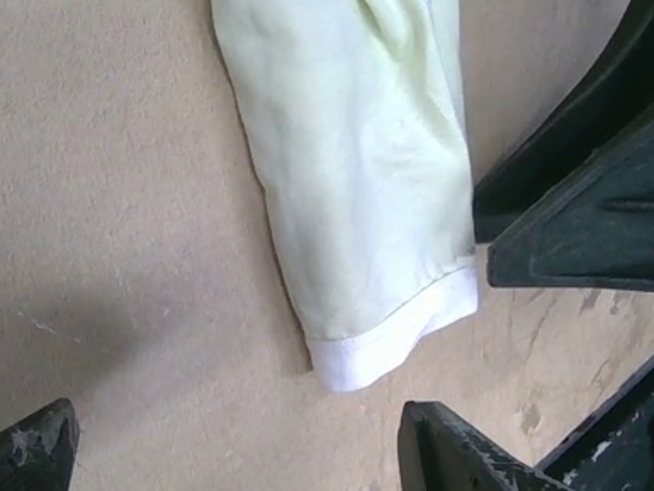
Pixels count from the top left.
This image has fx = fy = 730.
Say the depth of the spot at pixel [452, 459]. Report lengths in millimeters. -> 125
Could you estimate how far the spot at pixel [552, 457] is from the camera, in millimeters? -> 320
Identify the one closer to the camera: the spot at pixel [216, 464] or the spot at pixel [554, 75]. -> spot at pixel [216, 464]
how far away is the spot at pixel [21, 393] from the spot at pixel [381, 9]
Report lengths in millimeters. -> 128
The spot at pixel [303, 333] is how far from the camera, in millimeters? -> 210
Give me the depth of the spot at pixel [21, 393]. Report lengths in millimeters. -> 155
In this picture, how far from the camera is the spot at pixel [381, 9], in millimeters? -> 190
